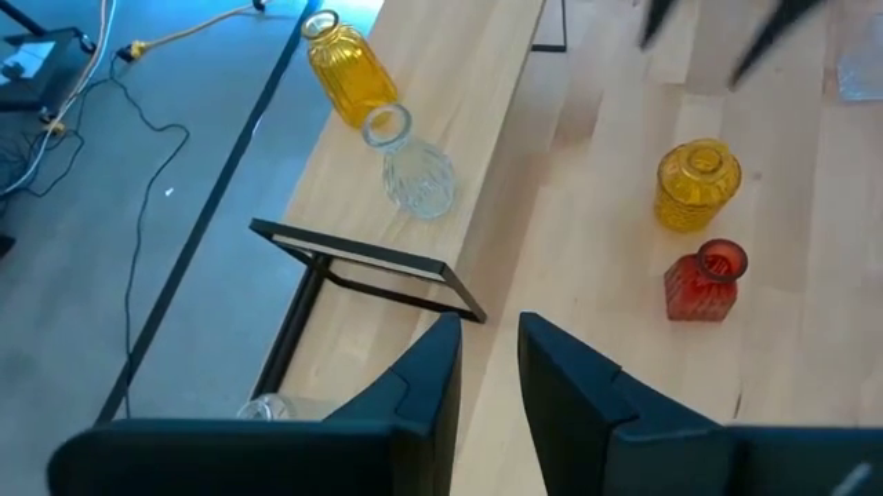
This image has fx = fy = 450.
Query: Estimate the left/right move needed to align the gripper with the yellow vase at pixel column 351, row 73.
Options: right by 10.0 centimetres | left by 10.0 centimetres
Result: left by 10.0 centimetres
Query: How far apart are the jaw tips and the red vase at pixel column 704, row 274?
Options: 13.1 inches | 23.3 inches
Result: 13.1 inches
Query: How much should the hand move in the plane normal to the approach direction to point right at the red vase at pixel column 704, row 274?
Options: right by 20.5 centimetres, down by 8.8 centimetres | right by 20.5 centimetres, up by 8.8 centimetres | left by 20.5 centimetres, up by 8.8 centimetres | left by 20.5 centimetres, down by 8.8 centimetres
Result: right by 20.5 centimetres, down by 8.8 centimetres
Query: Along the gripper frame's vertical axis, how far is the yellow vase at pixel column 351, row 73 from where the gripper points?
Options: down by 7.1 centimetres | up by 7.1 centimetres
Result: up by 7.1 centimetres
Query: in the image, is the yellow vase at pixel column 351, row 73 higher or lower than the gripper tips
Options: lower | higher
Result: higher
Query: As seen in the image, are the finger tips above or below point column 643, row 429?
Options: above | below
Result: above
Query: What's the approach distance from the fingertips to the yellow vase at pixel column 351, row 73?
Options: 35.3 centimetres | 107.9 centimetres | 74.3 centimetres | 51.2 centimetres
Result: 35.3 centimetres
